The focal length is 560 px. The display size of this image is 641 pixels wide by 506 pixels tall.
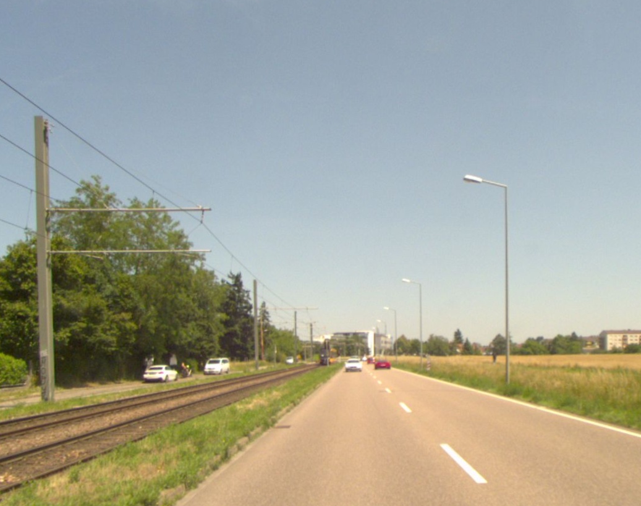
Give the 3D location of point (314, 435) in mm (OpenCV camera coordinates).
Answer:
(-111, 3948, 11728)

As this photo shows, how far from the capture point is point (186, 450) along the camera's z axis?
7.96 meters

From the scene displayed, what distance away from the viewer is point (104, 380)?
1674 inches

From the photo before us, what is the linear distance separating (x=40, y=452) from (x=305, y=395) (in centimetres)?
1157

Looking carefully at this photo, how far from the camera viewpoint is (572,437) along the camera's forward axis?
10.0 m

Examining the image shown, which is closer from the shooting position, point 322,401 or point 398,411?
point 398,411

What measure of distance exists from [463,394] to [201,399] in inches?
461

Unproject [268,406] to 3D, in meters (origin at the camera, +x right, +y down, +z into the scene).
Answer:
(-1.53, 4.68, 16.75)

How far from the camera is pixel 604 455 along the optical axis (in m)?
8.14

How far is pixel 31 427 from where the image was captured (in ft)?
53.2

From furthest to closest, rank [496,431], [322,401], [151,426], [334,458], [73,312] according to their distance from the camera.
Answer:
[73,312], [322,401], [151,426], [496,431], [334,458]

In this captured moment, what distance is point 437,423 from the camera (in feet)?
42.0

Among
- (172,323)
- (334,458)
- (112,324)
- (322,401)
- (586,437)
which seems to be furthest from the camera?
(172,323)

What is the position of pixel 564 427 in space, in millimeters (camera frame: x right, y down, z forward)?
(5341, 3757, 11450)

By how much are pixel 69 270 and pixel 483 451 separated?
3412 centimetres

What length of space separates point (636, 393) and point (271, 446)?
10.8m

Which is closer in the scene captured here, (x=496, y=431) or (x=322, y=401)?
(x=496, y=431)

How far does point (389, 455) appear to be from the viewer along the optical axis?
9056 mm

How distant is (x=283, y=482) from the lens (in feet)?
23.8

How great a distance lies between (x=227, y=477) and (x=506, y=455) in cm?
448

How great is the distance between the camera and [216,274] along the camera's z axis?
2431 inches

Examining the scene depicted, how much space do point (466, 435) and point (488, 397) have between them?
31.0 ft

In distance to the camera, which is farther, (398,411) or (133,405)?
(133,405)
